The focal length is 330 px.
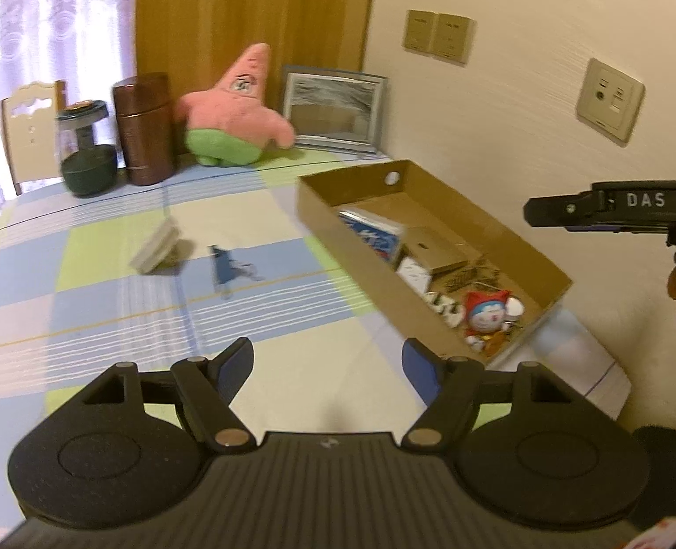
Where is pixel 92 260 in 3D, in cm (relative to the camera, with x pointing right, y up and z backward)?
(-33.2, 1.6, -35.5)

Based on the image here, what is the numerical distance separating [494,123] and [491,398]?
483mm

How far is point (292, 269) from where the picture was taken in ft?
1.30

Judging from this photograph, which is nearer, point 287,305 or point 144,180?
point 287,305

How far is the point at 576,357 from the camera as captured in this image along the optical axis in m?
0.33

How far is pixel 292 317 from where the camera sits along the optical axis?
1.121ft

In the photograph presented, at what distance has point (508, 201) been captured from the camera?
45.9cm

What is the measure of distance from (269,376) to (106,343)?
0.18m

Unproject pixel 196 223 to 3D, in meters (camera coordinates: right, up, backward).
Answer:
(-0.204, 0.073, -0.441)

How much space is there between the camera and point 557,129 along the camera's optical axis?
342 mm

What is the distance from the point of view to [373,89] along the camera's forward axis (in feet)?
1.97

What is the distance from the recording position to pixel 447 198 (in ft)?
1.59

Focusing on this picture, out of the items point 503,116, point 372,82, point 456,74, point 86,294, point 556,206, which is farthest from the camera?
point 372,82

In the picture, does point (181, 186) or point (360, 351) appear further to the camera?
point (181, 186)

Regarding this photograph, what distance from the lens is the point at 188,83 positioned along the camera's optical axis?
0.51 metres

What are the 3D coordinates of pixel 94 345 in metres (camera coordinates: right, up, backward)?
(-0.254, -0.077, -0.270)

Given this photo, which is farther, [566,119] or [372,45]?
[372,45]

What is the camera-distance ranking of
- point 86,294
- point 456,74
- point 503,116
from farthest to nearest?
1. point 456,74
2. point 503,116
3. point 86,294

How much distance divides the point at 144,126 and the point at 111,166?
0.340 feet

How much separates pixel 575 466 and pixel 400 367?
27.3 cm

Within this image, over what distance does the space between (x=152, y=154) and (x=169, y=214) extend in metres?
0.14

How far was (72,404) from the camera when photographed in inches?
2.25

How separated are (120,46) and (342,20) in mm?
470
